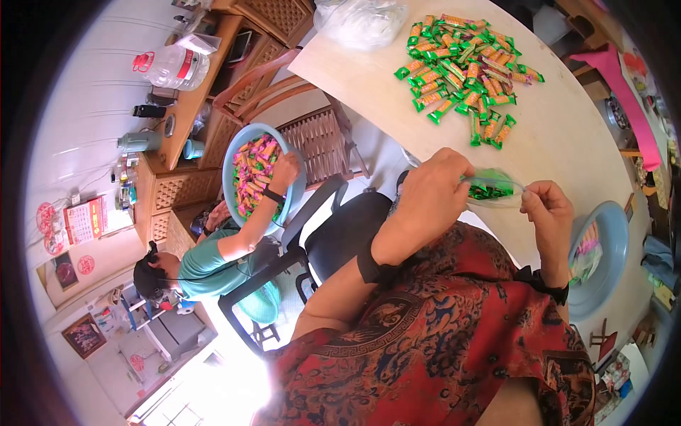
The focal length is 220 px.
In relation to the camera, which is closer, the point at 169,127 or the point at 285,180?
the point at 285,180

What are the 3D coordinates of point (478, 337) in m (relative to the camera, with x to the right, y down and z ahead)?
(0.119, 0.110, 0.169)

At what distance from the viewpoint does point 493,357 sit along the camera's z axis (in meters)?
0.135

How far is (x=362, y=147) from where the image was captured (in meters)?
1.183

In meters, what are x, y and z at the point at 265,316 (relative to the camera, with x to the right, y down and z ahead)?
(-0.776, 0.776, 1.625)

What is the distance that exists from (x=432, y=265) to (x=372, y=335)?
16.8 cm

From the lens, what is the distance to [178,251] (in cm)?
111.3

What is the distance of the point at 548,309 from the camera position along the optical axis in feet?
0.604

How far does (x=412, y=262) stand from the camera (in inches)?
12.24

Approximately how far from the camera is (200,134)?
44.10 inches

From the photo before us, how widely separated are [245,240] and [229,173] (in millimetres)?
392

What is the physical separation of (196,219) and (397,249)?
1.288 meters

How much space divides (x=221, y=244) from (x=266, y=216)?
0.624 feet

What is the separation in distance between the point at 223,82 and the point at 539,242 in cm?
159.5

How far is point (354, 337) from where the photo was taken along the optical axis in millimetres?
163

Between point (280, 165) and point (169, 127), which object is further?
point (169, 127)

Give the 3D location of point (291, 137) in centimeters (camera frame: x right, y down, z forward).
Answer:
(-28.9, -38.9, 88.0)

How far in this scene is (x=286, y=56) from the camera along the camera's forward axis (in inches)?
19.57

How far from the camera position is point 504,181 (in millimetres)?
260

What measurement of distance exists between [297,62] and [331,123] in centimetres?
38.1
